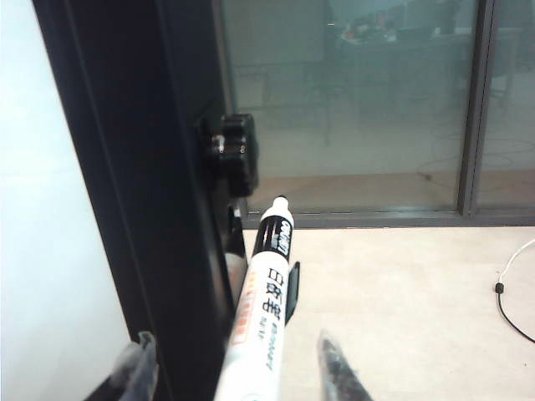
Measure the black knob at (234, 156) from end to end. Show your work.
True size ≈ 2.1 cm
Opposite edges: (234, 114), (234, 196)
Apparent size = 196 - 114 = 82 px
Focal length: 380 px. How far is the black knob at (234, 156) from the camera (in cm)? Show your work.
Depth = focal length × true size / apparent size = 380 × 2.1 / 82 = 9.7 cm
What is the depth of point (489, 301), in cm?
136.1
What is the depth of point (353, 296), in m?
1.435
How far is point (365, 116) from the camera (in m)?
1.688
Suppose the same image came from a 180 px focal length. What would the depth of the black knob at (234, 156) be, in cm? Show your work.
Depth = focal length × true size / apparent size = 180 × 2.1 / 82 = 4.6 cm
